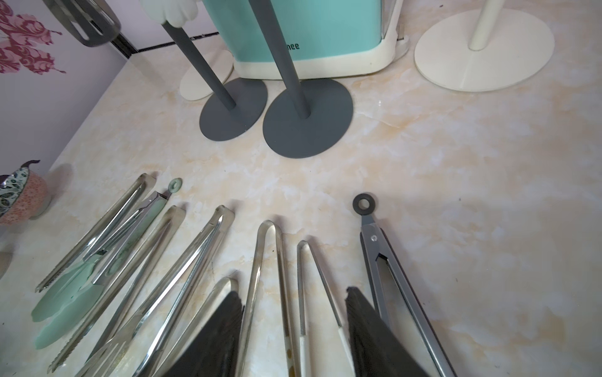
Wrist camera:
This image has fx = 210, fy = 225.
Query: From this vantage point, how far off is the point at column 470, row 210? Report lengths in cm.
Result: Its depth is about 20.2 cm.
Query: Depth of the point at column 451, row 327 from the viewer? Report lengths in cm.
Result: 17.2 cm.
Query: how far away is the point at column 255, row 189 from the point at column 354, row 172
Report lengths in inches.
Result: It comes to 5.3 in.
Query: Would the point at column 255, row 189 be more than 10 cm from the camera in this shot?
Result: yes
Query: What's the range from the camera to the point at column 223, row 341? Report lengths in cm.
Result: Looks like 7.5 cm.
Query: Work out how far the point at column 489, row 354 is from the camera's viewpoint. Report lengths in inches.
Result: The camera is 6.3 in from the point at column 489, row 354.
